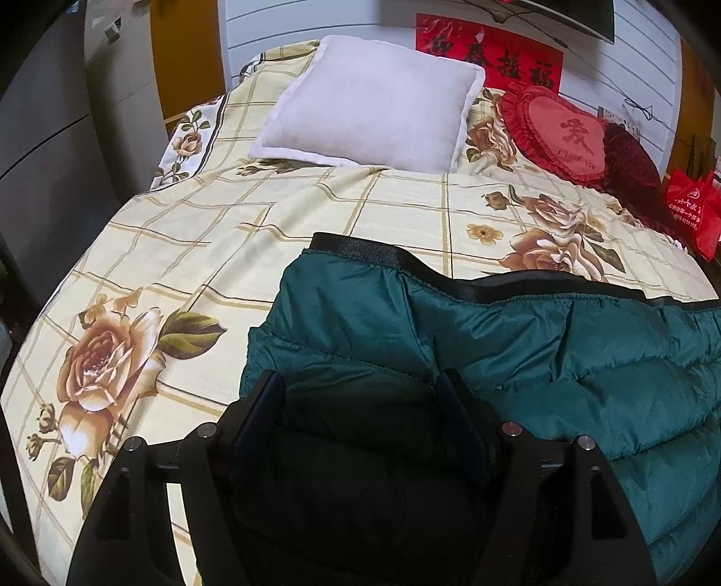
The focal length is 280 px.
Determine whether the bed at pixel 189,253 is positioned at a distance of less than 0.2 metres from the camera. no
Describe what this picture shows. A dark gripper reaches toward a teal puffy garment spread on a bed with a cream floral cover, with a pale pillow and red cushions further back.
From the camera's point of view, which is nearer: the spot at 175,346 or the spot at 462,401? the spot at 462,401
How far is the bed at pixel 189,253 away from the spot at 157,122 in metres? ~1.072 metres
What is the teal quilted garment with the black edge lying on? The teal quilted garment is lying on a bed with a floral, checked cover.
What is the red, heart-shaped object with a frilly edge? It is a heart-shaped cushion.
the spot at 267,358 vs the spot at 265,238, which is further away the spot at 265,238
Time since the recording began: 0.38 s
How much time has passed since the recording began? 0.38 seconds have passed since the recording began.
